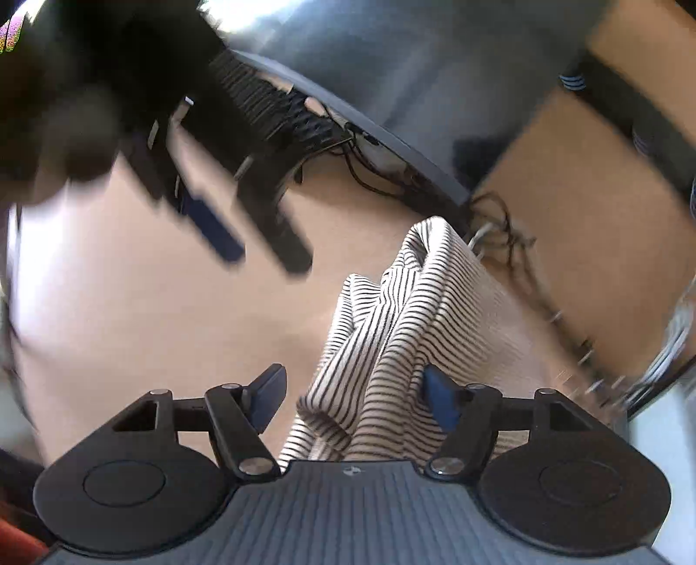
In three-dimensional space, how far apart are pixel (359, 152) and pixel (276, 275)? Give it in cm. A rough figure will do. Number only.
32
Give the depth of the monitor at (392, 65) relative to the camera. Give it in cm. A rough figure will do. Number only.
29
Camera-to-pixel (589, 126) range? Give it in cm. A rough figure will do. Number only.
32
